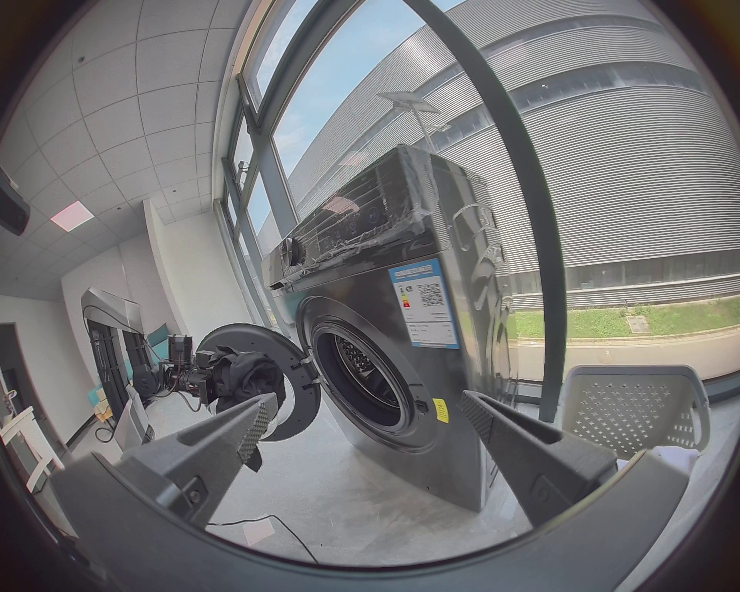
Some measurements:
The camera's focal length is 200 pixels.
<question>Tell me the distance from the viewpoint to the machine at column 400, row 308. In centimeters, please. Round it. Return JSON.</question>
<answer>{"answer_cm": 26}</answer>
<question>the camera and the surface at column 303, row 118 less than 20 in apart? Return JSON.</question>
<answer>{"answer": false}</answer>
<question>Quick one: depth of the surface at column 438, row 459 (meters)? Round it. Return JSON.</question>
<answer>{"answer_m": 0.34}</answer>
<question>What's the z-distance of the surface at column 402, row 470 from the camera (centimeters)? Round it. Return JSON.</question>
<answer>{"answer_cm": 50}</answer>
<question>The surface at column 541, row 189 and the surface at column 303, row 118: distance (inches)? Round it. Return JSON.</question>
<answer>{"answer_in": 59}</answer>
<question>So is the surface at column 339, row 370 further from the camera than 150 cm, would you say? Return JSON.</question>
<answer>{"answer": false}</answer>
